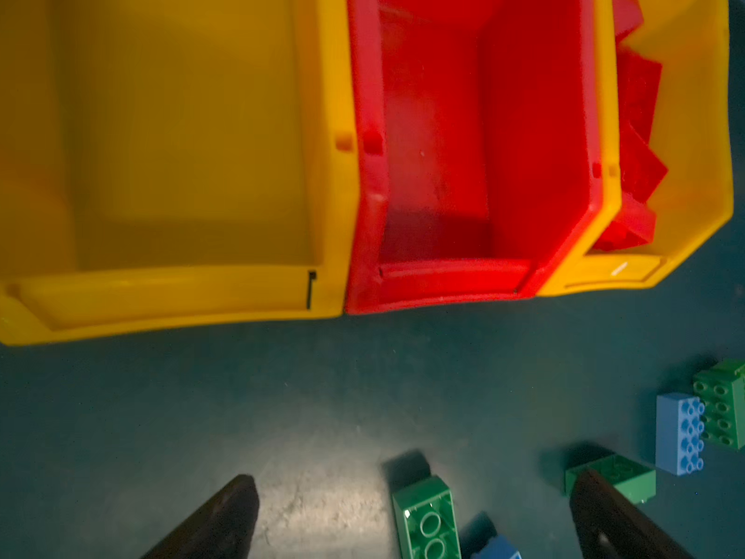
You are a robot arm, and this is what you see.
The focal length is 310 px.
[request] Suppose the green lego seen at (422, 503) gets towed away from the green brick seen at (717, 385). Which side of the green lego seen at (422, 503) is at the back, left or right?
[reply] right
[request] Which side, right or left, should the arm veer to deliberately nudge the light blue brick seen at (680, 408)?
[reply] right
[request] If the arm adds an item to the left end of the row formed by the green lego seen at (422, 503) and the light blue brick seen at (680, 408), which one does it go next to, the light blue brick seen at (680, 408) or the green lego seen at (422, 503)?
[reply] the green lego
[request] A rangefinder aimed at the green lego seen at (422, 503) accidentally measured the green brick seen at (717, 385) instead. Is the resulting reading for the green lego seen at (422, 503) too low or too high?
[reply] too high
[request] Relative to the green brick seen at (717, 385), is steering to the right a move away from or toward it?
[reply] toward
